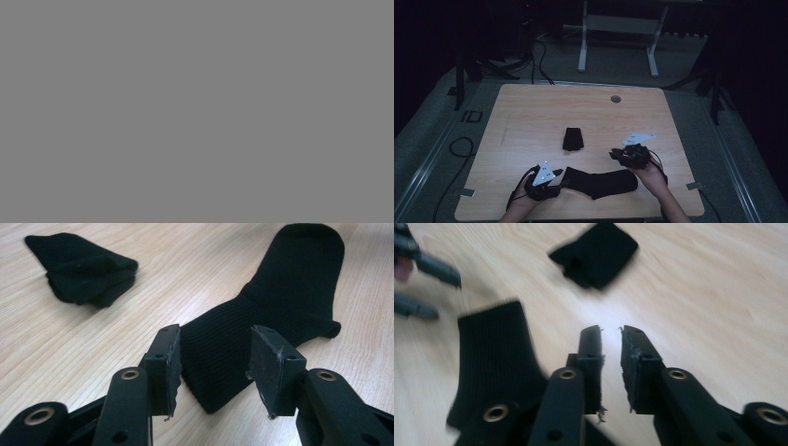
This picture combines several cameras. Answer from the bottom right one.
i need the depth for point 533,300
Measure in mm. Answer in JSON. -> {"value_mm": 249}
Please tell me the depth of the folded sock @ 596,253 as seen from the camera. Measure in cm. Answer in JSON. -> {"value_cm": 24.2}
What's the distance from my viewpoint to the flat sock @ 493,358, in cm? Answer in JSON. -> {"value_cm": 20.8}
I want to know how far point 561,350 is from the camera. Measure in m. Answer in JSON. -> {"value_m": 0.212}
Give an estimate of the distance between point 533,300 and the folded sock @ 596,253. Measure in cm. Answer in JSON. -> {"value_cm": 9.5}
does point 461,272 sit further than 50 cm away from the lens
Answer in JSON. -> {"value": false}
